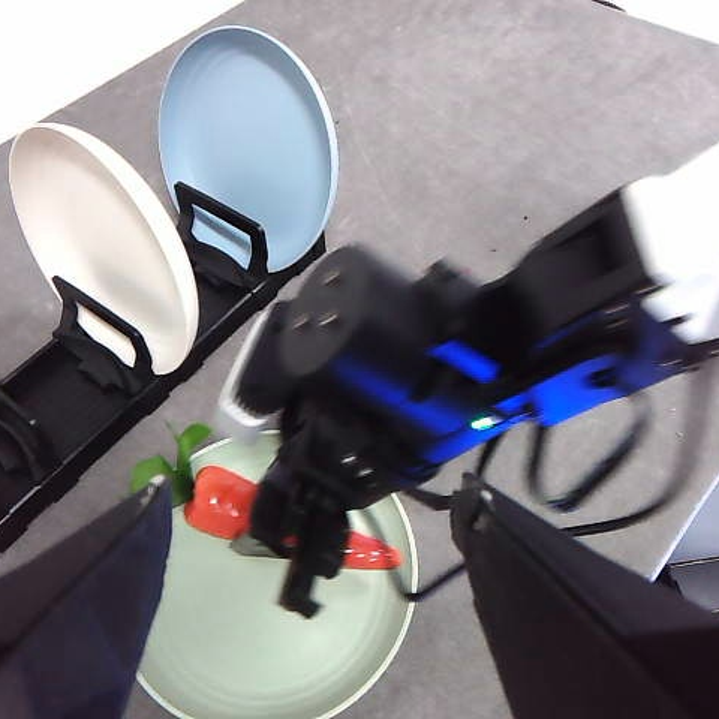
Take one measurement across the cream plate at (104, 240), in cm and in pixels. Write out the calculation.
Physical size ~ 19.3 cm
Edges: (12, 146), (197, 331)
Apparent size = sqrt((197 - 12)**2 + (331 - 146)**2) = 262 px
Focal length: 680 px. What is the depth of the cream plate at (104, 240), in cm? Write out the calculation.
Depth = focal length * physical size / apparent size = 680 * 19.3 / 262 = 50.1 cm
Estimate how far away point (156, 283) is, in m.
0.519
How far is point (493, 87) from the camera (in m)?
0.784
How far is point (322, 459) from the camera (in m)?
0.307
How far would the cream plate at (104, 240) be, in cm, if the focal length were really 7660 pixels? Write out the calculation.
Depth = focal length * physical size / apparent size = 7660 * 19.3 / 262 = 564.3 cm
